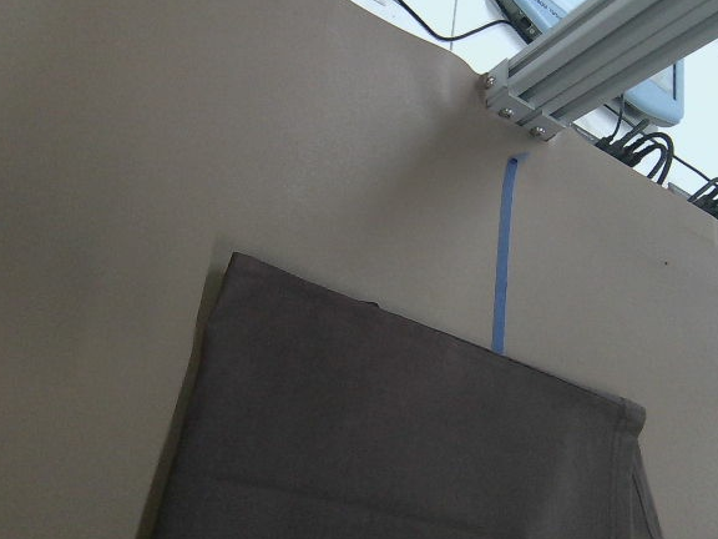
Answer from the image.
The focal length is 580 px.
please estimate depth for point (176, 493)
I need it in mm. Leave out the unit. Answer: 258
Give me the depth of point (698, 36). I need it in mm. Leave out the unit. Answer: 346
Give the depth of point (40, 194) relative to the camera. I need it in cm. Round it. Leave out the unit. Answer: 26
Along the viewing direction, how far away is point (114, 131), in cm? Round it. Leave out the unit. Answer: 29
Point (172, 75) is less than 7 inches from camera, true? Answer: No.
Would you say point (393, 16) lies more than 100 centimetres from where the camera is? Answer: No.
